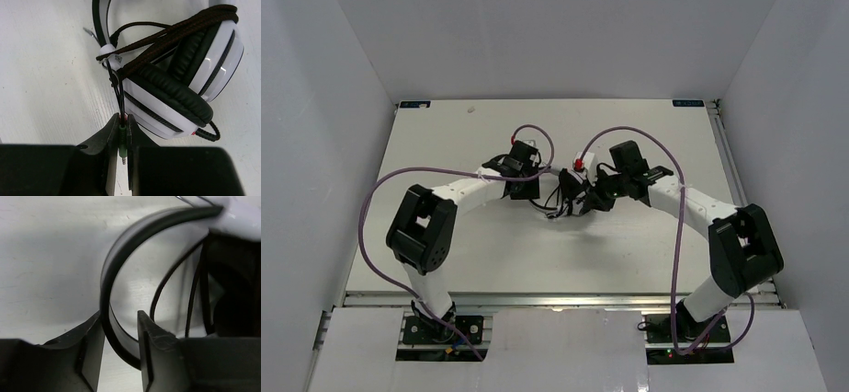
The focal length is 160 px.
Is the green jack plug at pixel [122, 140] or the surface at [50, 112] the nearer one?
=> The green jack plug at pixel [122, 140].
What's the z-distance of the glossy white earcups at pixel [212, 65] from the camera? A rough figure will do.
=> 5 inches.
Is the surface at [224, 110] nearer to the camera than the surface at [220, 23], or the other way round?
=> The surface at [220, 23].
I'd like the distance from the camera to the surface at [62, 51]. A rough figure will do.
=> 9 inches.
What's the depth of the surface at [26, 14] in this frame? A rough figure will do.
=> 9 inches.
